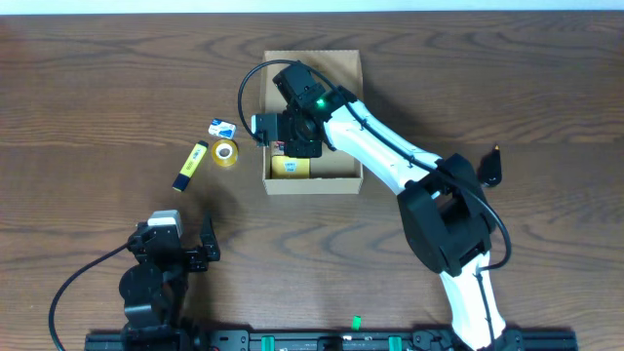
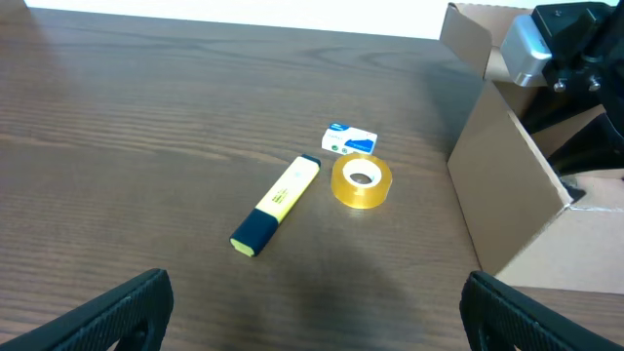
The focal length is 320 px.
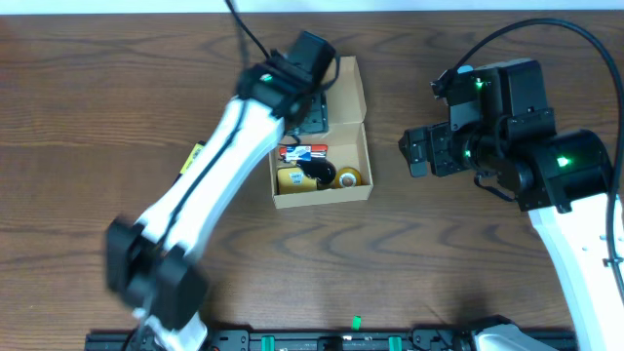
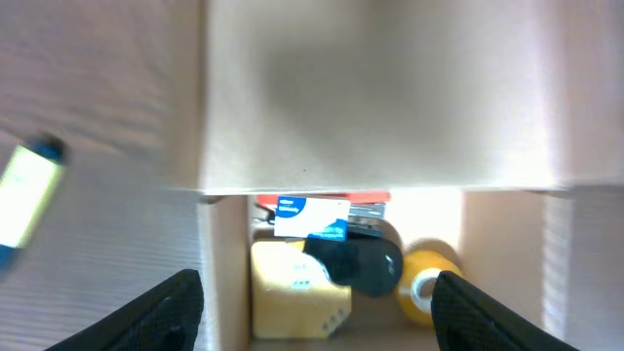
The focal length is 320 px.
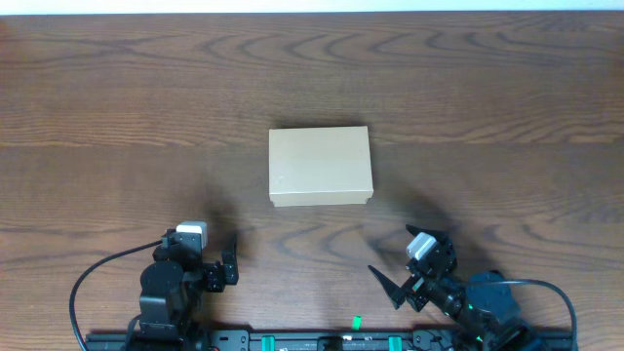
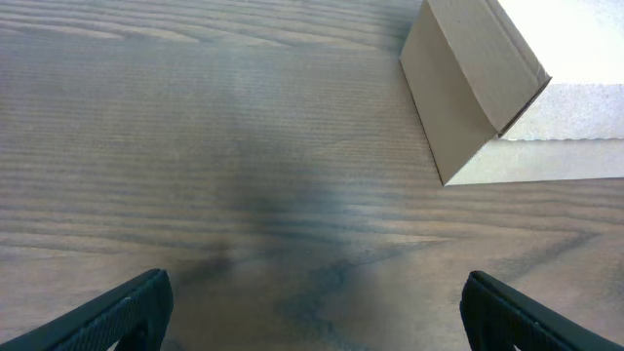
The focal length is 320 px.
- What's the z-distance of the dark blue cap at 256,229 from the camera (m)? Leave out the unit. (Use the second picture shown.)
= 0.248
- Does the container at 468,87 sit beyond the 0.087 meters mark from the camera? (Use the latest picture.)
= Yes.
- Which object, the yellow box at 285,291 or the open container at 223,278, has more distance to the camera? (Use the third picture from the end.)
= yellow box
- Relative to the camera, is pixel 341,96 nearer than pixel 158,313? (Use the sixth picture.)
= No.
